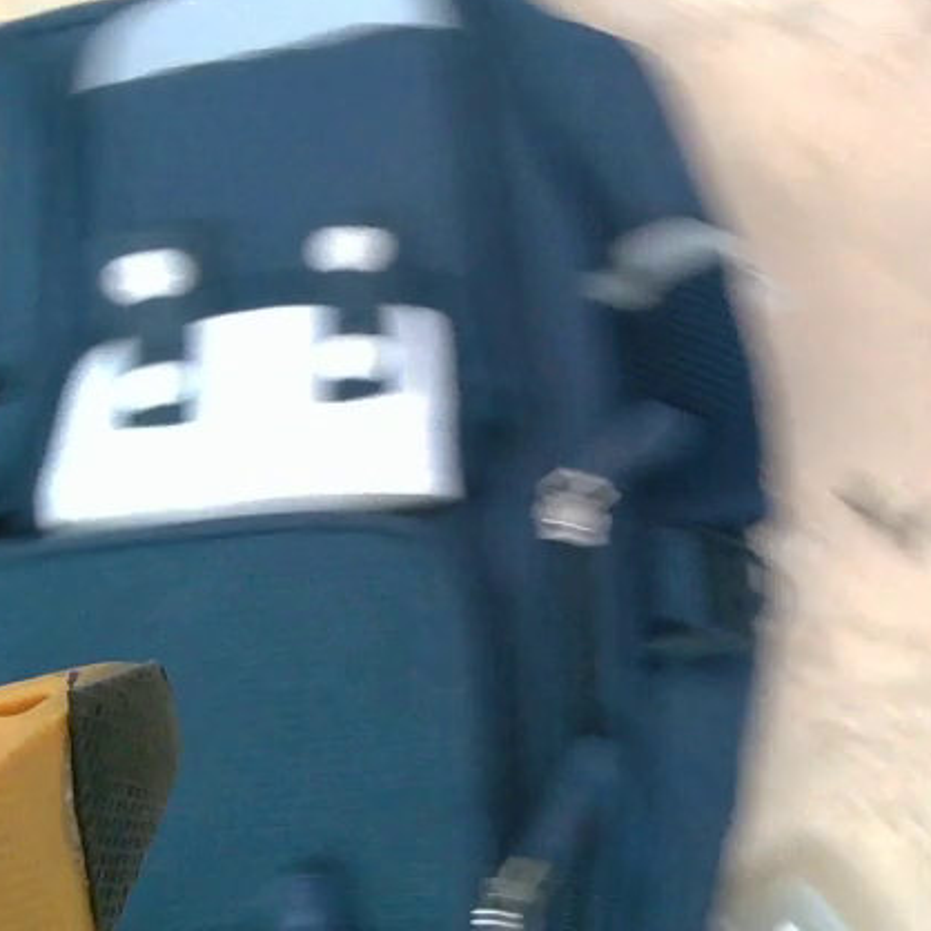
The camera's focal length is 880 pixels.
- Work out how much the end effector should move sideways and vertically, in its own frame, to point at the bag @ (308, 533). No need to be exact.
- left: 3 in, down: 2 in
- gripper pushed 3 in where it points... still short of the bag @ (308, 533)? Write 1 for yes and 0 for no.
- 1
